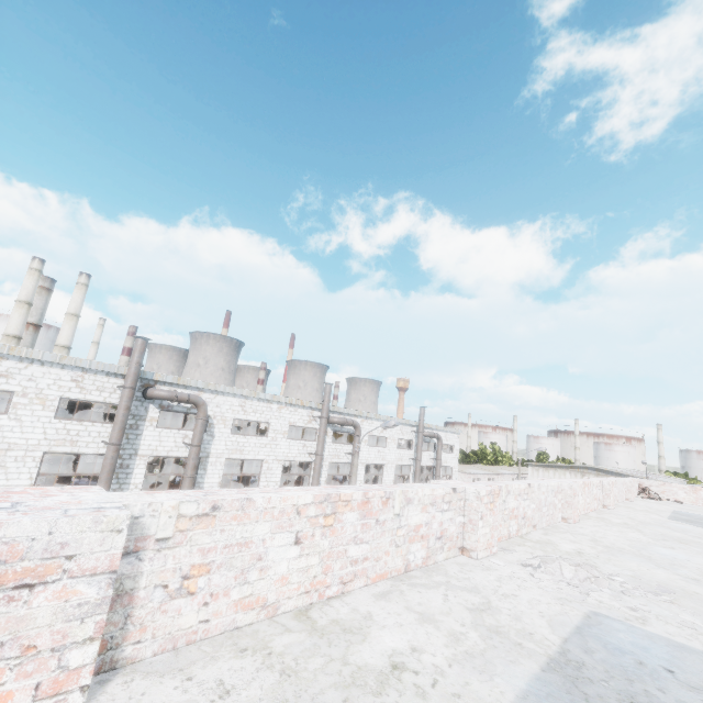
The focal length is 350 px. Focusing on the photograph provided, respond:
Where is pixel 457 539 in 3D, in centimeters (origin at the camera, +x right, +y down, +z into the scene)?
(130, 231, 431)

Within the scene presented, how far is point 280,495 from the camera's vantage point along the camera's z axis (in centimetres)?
256

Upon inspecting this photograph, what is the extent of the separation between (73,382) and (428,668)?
20.6 m

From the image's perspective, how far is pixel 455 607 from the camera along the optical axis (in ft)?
9.59

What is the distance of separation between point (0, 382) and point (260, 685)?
20.1m

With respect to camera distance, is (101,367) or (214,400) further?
(214,400)

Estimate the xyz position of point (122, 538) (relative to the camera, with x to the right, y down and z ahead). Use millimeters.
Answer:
(-1094, 894, 1679)

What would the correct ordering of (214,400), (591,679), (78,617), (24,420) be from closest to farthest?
(78,617), (591,679), (24,420), (214,400)

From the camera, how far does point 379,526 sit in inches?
130

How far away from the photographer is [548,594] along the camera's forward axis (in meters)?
3.45

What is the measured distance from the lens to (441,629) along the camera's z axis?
2.55m

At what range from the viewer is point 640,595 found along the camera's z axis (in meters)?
3.72

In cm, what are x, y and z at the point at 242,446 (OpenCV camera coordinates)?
(-722, 628, 2323)

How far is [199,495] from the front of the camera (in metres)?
2.25

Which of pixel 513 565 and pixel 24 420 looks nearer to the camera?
pixel 513 565

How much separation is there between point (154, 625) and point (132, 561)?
0.39 m

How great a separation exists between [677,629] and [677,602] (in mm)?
895

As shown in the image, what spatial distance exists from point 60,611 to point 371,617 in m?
1.97

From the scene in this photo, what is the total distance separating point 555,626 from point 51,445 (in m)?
20.8

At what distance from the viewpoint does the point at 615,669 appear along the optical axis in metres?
2.33

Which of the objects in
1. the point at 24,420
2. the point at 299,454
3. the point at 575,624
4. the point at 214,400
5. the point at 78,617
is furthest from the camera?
the point at 299,454

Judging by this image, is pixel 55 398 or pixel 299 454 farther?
pixel 299 454

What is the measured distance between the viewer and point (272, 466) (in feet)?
81.4
